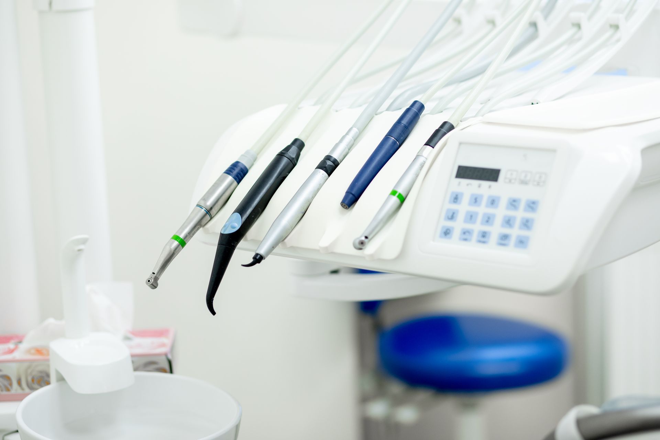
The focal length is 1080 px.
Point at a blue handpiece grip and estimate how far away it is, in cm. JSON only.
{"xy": [383, 152], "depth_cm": 118.1}
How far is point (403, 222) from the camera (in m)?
1.109
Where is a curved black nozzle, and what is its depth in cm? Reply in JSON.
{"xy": [218, 272], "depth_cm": 113.8}
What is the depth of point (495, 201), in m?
1.071
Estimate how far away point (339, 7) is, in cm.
191.3
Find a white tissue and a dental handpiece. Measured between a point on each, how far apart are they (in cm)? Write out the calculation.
White tissue: pixel (100, 315), depth ≈ 154.0 cm
Dental handpiece: pixel (250, 213), depth ≈ 116.7 cm
Gap in the image plane ≈ 27.9 cm
Depth gap = 154.0 - 116.7 = 37.3 cm
Total distance = sqrt(gap in the image plane^2 + depth gap^2) = sqrt(27.9^2 + 37.3^2) = 46.6 cm
